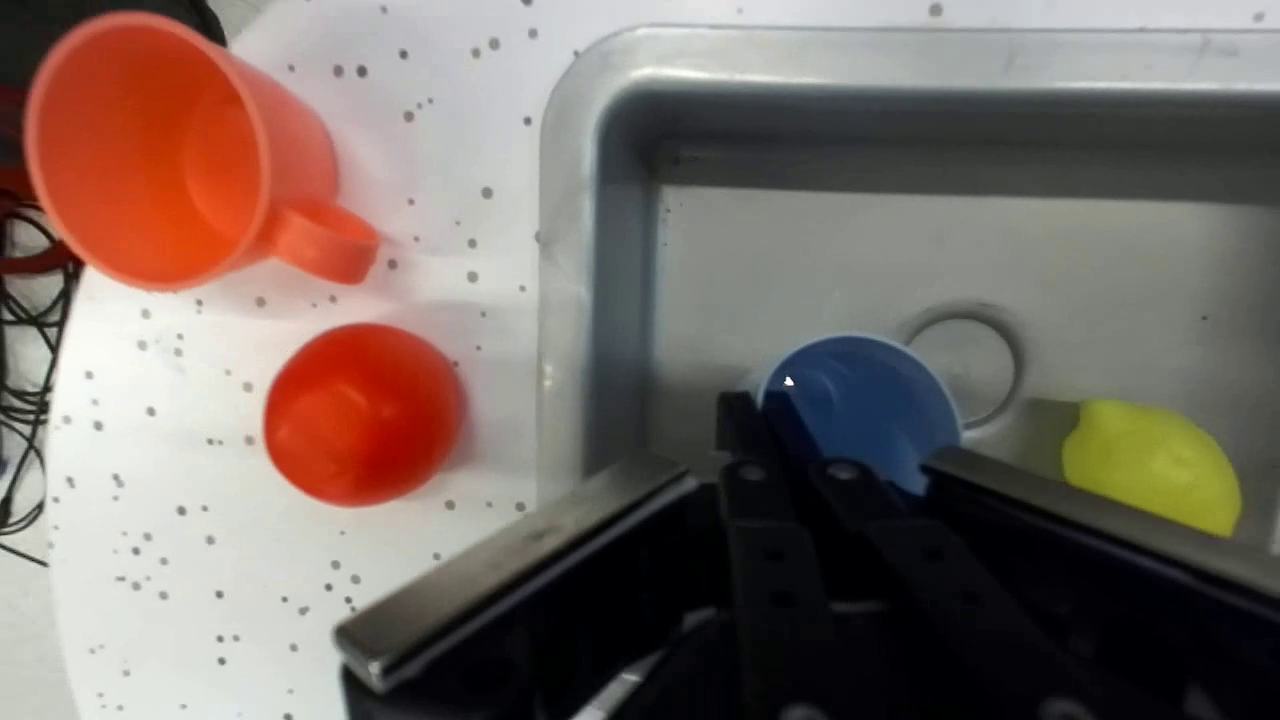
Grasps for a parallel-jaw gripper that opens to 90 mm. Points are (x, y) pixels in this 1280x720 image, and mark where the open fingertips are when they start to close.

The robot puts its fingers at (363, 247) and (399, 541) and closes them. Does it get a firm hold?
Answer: No

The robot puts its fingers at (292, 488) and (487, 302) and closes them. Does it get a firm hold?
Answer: Yes

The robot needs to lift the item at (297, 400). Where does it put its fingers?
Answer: [[279, 358], [490, 442]]

